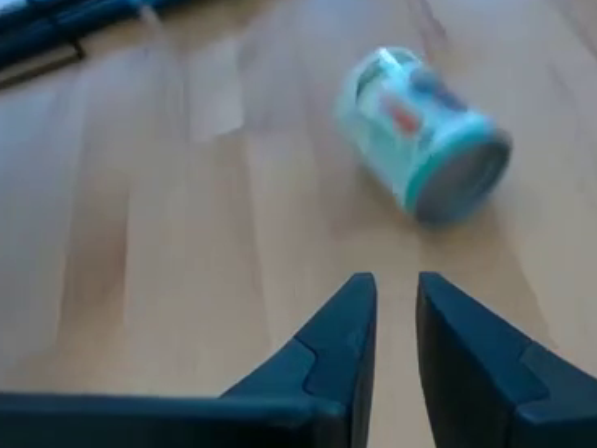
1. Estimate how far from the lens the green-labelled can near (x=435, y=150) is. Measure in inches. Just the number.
9.8
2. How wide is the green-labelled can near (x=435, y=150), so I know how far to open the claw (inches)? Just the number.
2.3
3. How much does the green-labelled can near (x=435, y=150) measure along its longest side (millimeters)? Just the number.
98
